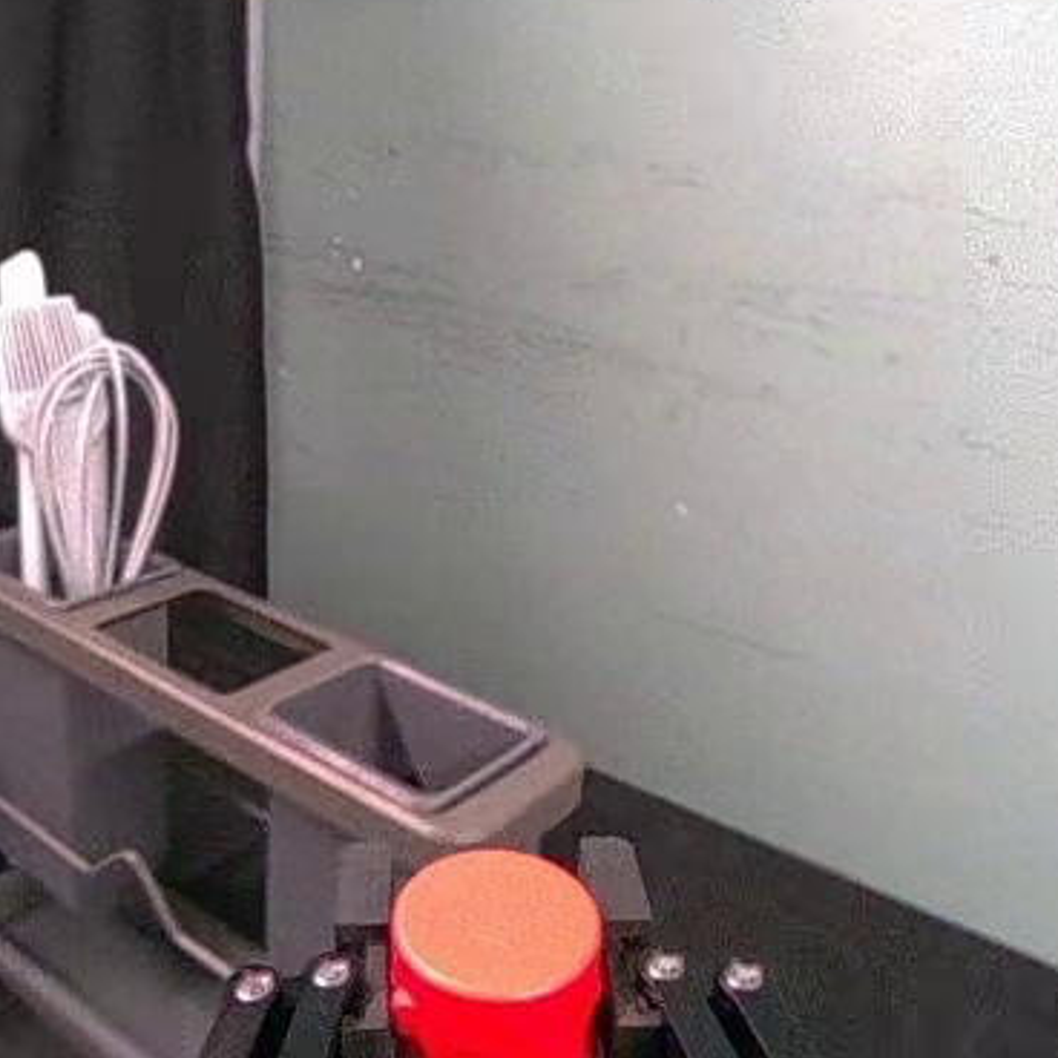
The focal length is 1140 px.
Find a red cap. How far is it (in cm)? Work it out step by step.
Location: (498, 930)
Endpoints: (392, 983), (602, 983)
Apparent span = 602 − 392 = 210 px
Actual span ≈ 2.5 cm
Distance = focal length × actual span ÷ apparent span = 1140 × 2.5 ÷ 210 = 13.6 cm
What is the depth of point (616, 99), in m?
0.810
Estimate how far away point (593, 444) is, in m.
0.885
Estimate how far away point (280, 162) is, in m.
1.021
